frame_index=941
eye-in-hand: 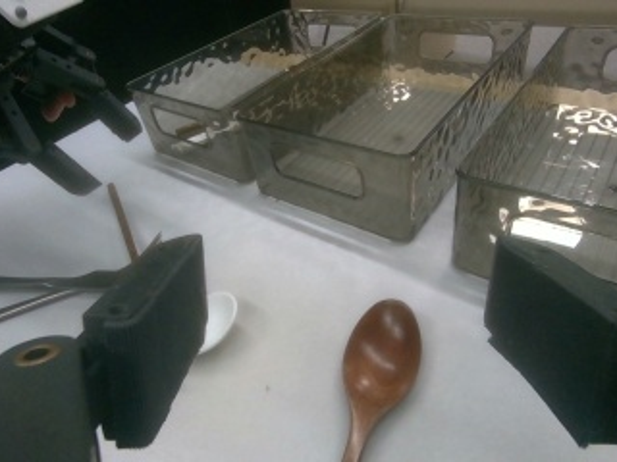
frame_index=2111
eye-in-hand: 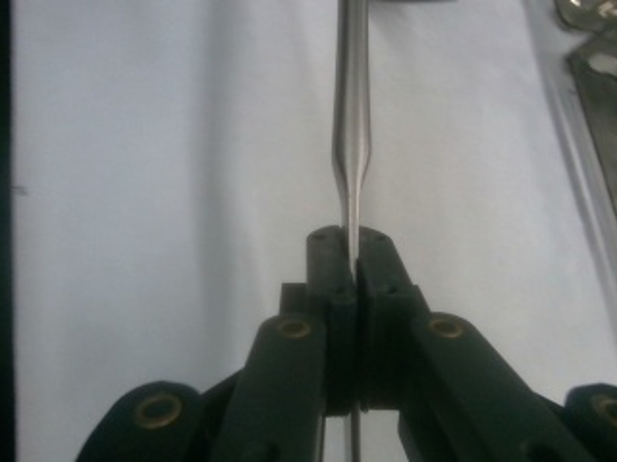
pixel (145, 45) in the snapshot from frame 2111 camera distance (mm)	150
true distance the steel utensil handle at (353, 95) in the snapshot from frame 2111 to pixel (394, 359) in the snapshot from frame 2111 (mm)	59
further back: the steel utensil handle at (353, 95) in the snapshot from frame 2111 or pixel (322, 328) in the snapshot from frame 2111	steel utensil handle at (353, 95) in the snapshot from frame 2111
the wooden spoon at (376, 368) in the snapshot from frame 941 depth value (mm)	222
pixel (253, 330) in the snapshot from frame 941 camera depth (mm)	271
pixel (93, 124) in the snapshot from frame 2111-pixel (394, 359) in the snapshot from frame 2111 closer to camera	pixel (394, 359) in the snapshot from frame 2111
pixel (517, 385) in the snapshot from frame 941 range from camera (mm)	219
